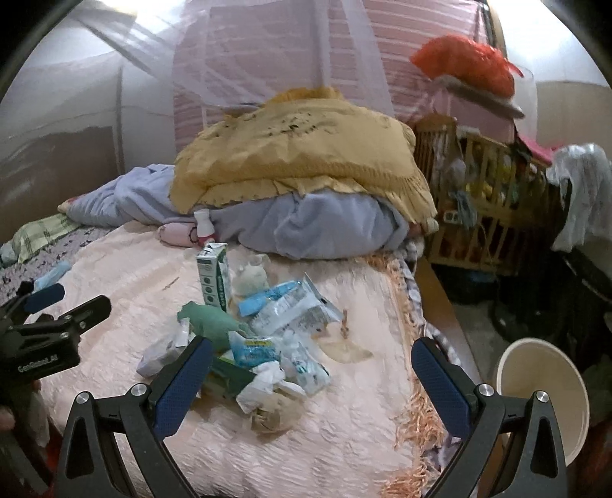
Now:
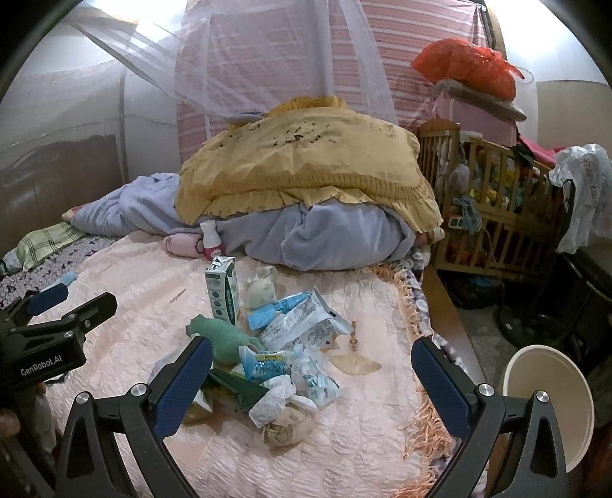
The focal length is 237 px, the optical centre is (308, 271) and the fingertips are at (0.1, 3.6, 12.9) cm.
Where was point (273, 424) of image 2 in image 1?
[261, 409]
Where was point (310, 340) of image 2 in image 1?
[301, 327]
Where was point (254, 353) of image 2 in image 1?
[243, 339]
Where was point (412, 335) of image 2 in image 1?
[404, 324]
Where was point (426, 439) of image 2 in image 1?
[418, 429]
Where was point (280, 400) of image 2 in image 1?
[268, 385]
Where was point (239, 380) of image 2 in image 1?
[228, 366]
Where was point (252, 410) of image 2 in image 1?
[240, 395]
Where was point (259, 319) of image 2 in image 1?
[251, 306]
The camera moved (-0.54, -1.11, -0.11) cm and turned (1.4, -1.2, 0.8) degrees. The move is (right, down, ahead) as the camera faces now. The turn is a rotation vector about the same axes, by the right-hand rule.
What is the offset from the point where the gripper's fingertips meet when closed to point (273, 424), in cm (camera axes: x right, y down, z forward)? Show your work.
Same point in image 1: (261, 409)
Lens distortion: too large to triangulate
Estimated depth ~ 18.7 cm
Right of the camera ~ -3.3 cm
Down from the camera ~ 14.3 cm
From the fingertips = (right, down, depth) - fingertips = (-3.3, 14.3, 18.7) - (0.1, 3.6, 12.9) = (-3.4, 10.7, 5.8) cm
Between the fingers? no
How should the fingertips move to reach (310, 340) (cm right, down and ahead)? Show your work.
Same point in image 1: (301, 327)
Lens distortion: small
Corrected for the turn = (301, 327) rotated by (-1.4, 1.2, -0.8) degrees = (307, 333)
Parallax in y = 333 - 340 = -7 px, too small to triangulate
Estimated depth ~ 31.5 cm
Right of the camera ~ 0.3 cm
Down from the camera ~ 9.4 cm
From the fingertips = (right, down, depth) - fingertips = (0.3, 9.4, 31.5) - (0.1, 3.6, 12.9) = (0.2, 5.8, 18.6) cm
Between the fingers? no
